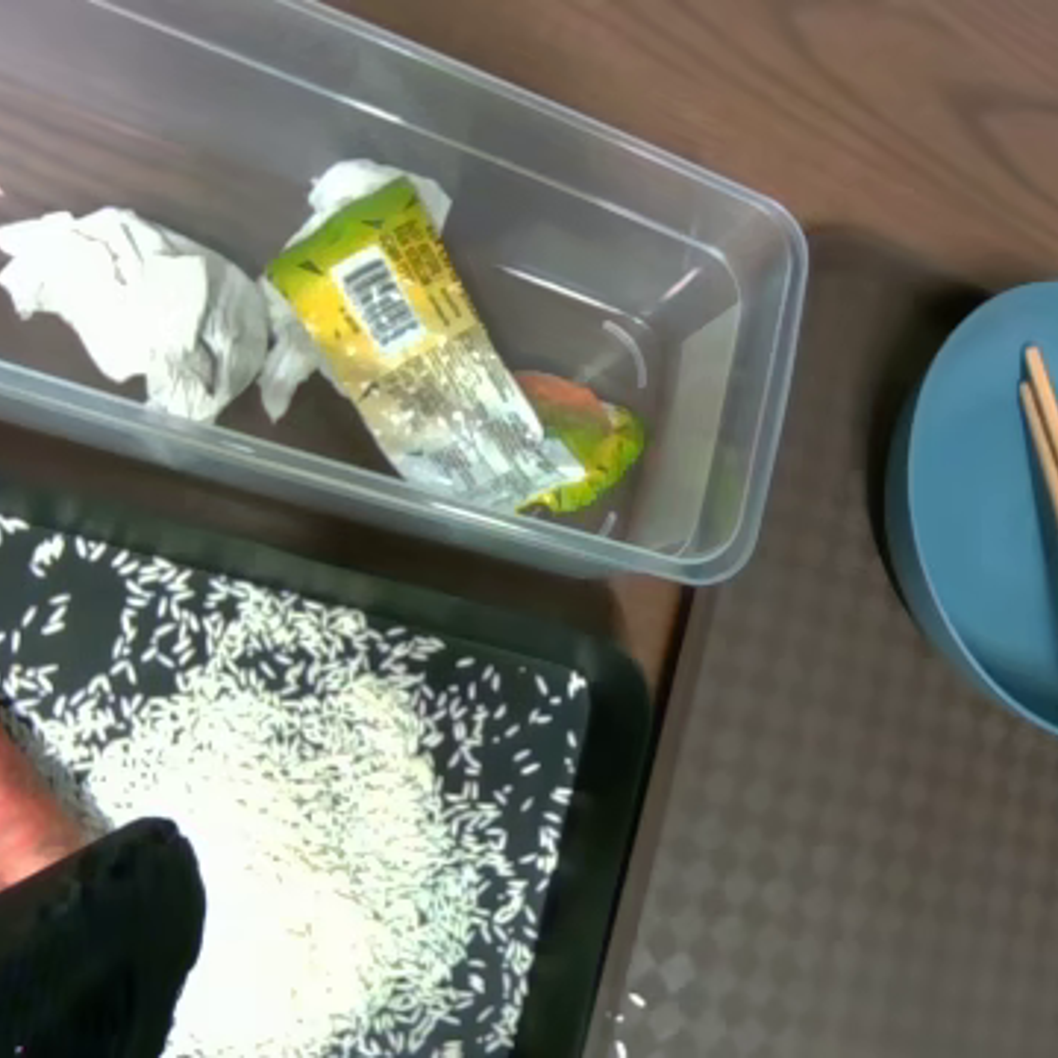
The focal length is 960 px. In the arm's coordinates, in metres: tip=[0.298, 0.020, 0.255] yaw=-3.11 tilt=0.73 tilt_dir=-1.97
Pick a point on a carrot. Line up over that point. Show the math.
Carrot: pixel (16, 827)
Going straight down, the gripper lands at: (369, 756)
Error right in the image ≈ -0.102 m
Error up in the image ≈ -0.020 m
Image right, in the arm's axes = (cos(yaw), sin(yaw)) = (cos(-3.11), sin(-3.11)) = (-1.000, -0.032)
Image up, in the arm's axes = (-sin(yaw), cos(yaw)) = (0.032, -1.000)
Move = error right * image right + error up * image up = -0.102 * (-1.000, -0.032) + (-0.020) * (0.032, -1.000) = (0.101, 0.023) m
New position = tip + move = (0.298, 0.020) + (0.101, 0.023) = (0.399, 0.043) m
Length of the move = sqrt(0.101^2 + 0.023^2) = 0.104 m
Lined up to begin with (within 0.02 m)? 0.104 >= 0.02, so no
